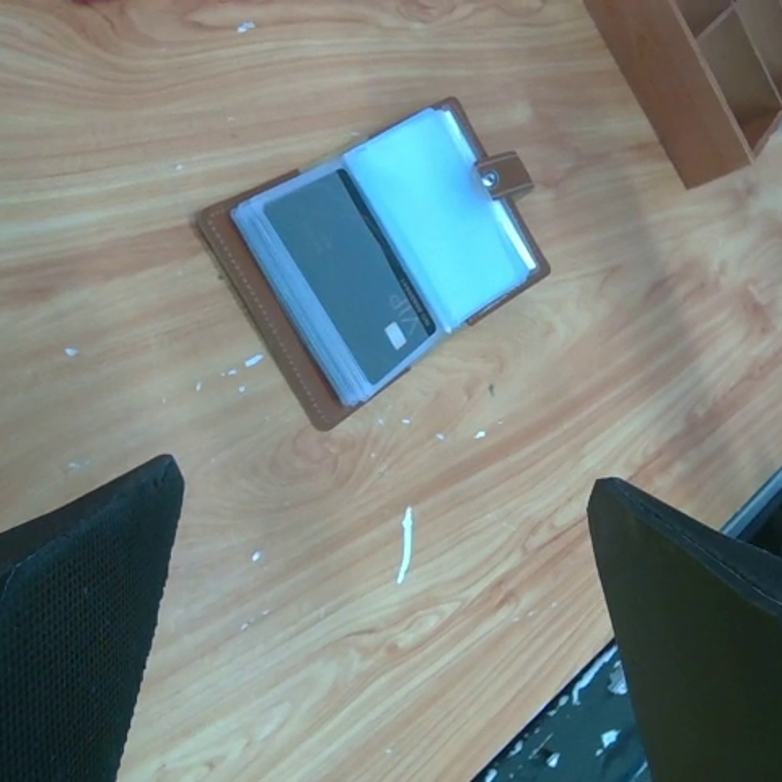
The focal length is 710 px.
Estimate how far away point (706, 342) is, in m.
0.496
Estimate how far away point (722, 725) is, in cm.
9.0
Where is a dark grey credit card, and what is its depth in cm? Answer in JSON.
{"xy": [325, 227], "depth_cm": 30.0}
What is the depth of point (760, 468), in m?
0.510
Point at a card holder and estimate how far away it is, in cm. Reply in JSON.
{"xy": [502, 171], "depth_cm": 35.0}
